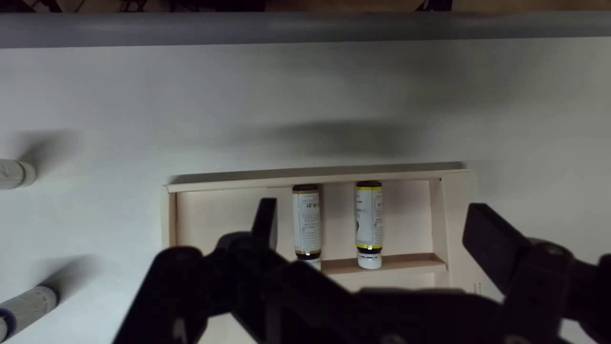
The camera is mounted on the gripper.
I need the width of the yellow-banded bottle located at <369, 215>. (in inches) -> I'd estimate 1.0 in.
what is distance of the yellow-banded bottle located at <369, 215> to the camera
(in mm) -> Close to 320 mm.
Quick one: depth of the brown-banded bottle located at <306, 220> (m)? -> Roughly 0.308 m from the viewpoint.
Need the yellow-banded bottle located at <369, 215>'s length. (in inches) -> It's about 3.2 in long.
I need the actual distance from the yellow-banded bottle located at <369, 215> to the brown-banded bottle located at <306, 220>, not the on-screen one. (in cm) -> Close to 5.8 cm.
